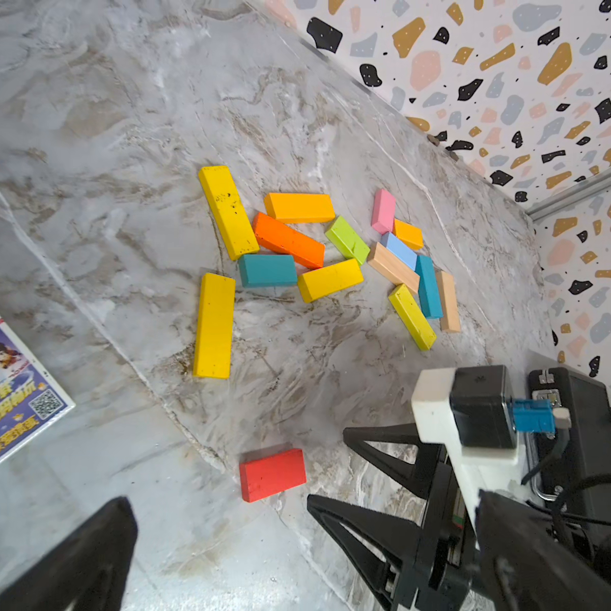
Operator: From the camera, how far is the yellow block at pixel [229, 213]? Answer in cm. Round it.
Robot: 35
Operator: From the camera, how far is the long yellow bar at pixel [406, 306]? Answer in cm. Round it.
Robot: 47
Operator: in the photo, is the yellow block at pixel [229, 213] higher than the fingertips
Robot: yes
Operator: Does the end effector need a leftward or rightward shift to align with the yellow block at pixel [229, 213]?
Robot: left
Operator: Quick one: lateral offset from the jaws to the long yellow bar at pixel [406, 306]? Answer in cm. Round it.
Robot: right: 14
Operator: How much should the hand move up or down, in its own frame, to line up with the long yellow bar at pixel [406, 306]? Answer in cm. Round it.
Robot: down: 11
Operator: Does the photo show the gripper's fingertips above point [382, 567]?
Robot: yes
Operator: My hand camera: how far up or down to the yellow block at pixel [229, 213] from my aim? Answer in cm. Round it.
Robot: up: 2
